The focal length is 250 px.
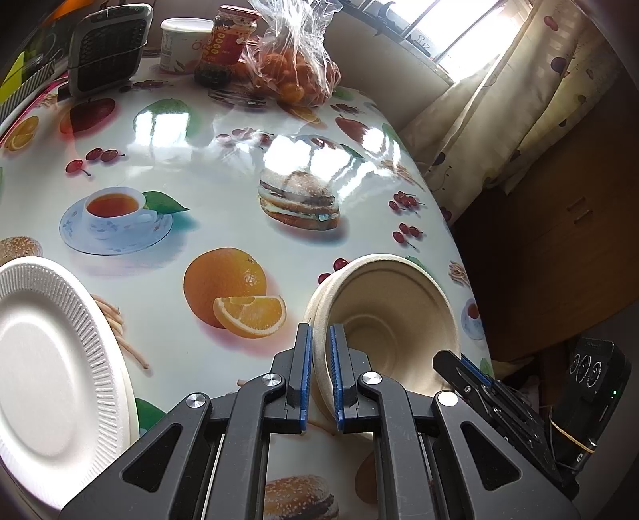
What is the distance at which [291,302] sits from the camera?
7.73 inches

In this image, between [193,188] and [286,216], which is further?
[286,216]

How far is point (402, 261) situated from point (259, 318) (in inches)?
4.45

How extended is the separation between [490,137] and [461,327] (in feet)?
1.529

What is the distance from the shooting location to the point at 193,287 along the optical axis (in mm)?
162

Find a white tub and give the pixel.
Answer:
[179,40]

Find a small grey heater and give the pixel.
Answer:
(107, 48)

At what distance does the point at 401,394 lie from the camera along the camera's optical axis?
0.070m

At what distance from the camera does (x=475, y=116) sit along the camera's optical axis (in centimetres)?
40.8

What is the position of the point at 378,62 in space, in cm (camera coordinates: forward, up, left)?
(47.6, 55.8, -16.6)

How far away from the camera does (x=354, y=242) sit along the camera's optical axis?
10.40 inches

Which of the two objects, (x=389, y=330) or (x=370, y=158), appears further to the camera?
(x=370, y=158)

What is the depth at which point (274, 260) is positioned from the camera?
0.673ft

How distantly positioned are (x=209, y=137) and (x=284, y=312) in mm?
207

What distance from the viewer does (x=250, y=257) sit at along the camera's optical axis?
195 millimetres

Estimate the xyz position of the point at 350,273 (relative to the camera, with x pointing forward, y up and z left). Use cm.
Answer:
(14.7, -0.3, -2.0)

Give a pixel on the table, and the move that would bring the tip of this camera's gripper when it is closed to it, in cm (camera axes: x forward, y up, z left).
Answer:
(179, 159), offset (6.7, 14.2, 13.6)

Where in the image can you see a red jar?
[225,43]

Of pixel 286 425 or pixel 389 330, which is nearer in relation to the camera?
pixel 286 425

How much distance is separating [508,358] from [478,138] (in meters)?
0.820

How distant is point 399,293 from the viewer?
7.34 inches
